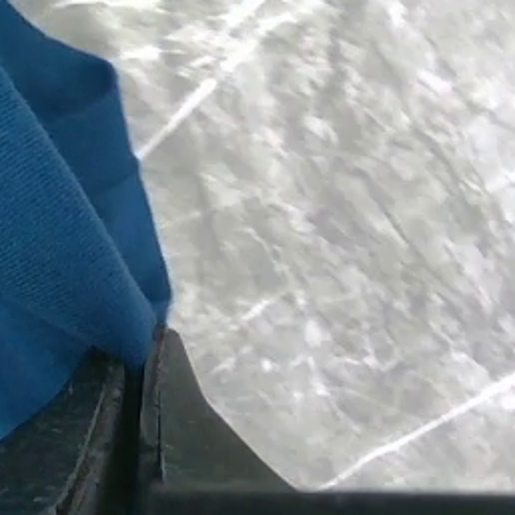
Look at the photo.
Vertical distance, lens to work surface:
219 millimeters
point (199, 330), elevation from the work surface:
0 millimeters
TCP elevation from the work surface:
84 millimeters
